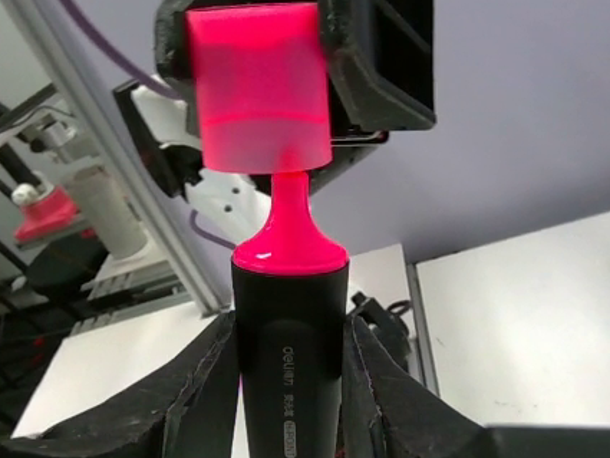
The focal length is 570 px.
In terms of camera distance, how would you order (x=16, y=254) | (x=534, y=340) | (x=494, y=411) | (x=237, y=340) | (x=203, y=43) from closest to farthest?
1. (x=203, y=43)
2. (x=237, y=340)
3. (x=494, y=411)
4. (x=534, y=340)
5. (x=16, y=254)

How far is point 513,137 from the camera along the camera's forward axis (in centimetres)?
72.4

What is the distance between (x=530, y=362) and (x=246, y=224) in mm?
328

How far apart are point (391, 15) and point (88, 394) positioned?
0.79 m

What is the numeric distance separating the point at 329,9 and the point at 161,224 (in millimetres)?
718

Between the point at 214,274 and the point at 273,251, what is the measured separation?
742 millimetres

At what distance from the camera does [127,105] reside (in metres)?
0.50

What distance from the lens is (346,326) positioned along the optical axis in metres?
0.13

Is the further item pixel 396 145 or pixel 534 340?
pixel 396 145

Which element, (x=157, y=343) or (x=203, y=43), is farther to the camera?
(x=157, y=343)

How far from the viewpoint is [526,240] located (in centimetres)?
73.9

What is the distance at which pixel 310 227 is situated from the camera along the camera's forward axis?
4.99 inches

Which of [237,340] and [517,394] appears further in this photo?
[517,394]

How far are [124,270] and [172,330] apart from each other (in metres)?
0.29

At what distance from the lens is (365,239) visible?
0.82 meters

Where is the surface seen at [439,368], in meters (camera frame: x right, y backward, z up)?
(0.150, -0.618, -0.155)

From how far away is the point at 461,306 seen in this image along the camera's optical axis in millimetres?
685

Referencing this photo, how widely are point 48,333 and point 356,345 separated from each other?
2816 millimetres

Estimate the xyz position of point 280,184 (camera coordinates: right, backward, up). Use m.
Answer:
(-0.005, -0.123, 0.010)

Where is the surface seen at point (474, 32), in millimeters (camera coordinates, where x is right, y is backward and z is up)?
(196, -657, 227)

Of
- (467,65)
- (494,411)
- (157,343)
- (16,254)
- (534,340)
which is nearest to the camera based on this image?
(494,411)

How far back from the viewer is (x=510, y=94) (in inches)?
27.29

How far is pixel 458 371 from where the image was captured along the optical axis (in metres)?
0.61
